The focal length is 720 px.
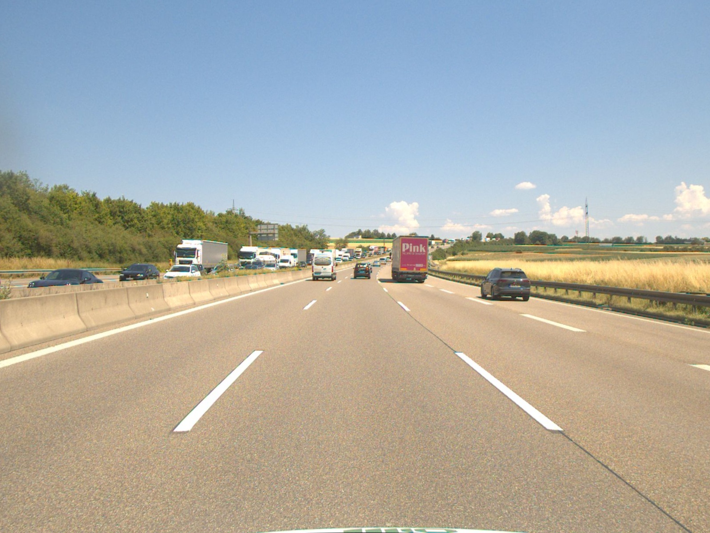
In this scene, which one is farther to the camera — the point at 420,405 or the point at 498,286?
the point at 498,286

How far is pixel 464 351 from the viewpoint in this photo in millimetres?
12829

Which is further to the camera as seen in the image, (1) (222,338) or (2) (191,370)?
(1) (222,338)

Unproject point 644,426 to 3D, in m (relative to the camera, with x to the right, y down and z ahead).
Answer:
(2.82, 1.49, 6.96)

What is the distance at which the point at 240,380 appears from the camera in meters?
9.45

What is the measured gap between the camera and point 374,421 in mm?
7103

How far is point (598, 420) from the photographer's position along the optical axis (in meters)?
7.20

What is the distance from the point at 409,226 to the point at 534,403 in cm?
5437

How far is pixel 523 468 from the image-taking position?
214 inches

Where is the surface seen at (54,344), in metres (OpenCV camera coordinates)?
(-5.56, 1.36, 13.35)

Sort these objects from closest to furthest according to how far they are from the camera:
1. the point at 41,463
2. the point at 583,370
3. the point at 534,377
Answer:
the point at 41,463
the point at 534,377
the point at 583,370

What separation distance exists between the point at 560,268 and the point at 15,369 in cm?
4449

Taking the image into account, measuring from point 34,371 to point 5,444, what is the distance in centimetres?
413

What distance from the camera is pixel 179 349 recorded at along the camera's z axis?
12.7 meters

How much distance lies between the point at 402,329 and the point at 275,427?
10.5m

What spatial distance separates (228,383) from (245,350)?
359cm

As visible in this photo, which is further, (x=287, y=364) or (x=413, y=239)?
(x=413, y=239)

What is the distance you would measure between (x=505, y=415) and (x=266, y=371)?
398 centimetres

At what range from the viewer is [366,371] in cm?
1032

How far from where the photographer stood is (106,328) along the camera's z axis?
16.3 metres

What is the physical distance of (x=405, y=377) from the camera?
9.72 m

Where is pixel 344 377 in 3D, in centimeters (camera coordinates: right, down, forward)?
(-15, 145, 988)

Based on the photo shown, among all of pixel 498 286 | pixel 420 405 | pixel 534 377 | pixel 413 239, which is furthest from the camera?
pixel 413 239
